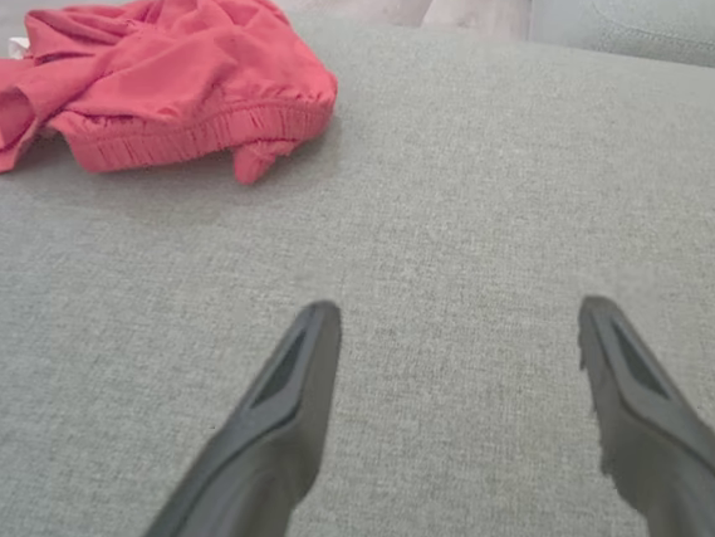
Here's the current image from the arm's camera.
How far is the point at (86, 312) located from the point at (479, 203) (millimetres)?
Answer: 162
Let me check the distance from the point at (505, 203) to the point at (588, 63). Use millimetres.
Answer: 203
Of the point at (588, 63) and the point at (86, 312), which sits deeper in the scene?
Answer: point at (588, 63)
which one is more distant the point at (505, 203) or the point at (337, 138)
Answer: point at (337, 138)
What distance is there between the point at (337, 138) and the point at (250, 171) (millimetres)?
Answer: 58
is the point at (216, 410) nearer to camera compared to the point at (479, 203)
(yes/no)
Answer: Yes
distance from camera to the point at (250, 171) (millimetres)?
Answer: 278
